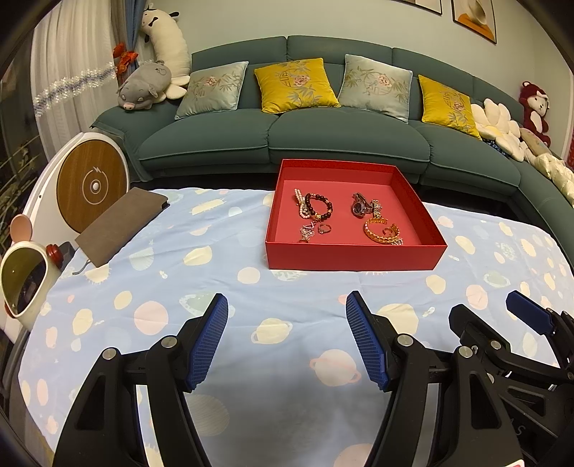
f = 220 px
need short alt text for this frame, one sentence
A red tray of jewelry sits on a spotted tablecloth in front of a green sofa, with black gripper fingers in the foreground.

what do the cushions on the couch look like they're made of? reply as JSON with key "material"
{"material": "fabric"}

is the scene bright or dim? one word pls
Bright

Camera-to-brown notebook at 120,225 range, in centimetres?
The brown notebook at 120,225 sits about 34.9 cm away.

